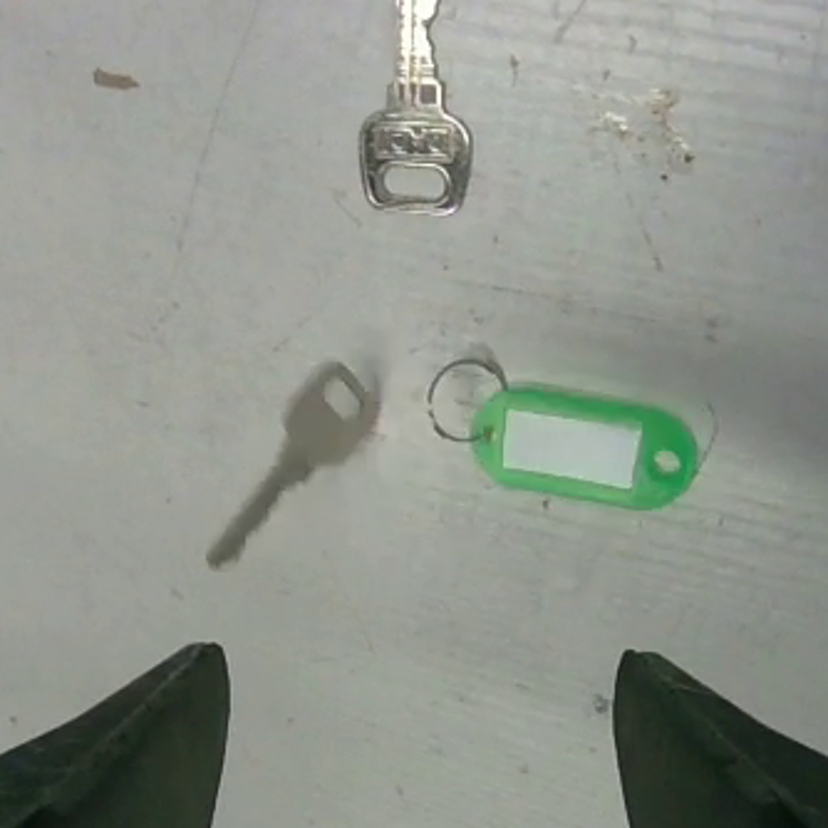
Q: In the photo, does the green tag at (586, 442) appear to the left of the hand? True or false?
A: false
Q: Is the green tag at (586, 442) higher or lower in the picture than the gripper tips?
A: higher
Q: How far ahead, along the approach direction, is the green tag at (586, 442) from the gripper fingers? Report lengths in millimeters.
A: 73
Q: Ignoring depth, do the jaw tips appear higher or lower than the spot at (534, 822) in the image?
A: higher
